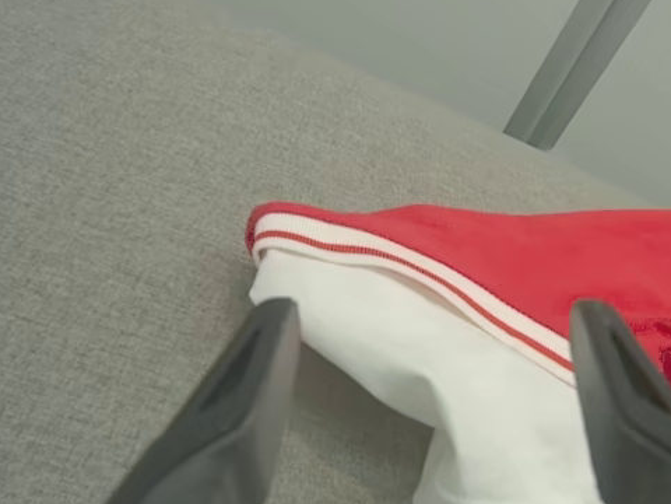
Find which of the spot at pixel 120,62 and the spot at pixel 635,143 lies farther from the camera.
spot at pixel 635,143
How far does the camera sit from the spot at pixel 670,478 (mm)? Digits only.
71
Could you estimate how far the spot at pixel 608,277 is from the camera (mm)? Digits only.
250
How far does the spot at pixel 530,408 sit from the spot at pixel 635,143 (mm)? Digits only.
664
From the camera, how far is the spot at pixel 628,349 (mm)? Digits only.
89
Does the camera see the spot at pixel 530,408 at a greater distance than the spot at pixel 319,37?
No
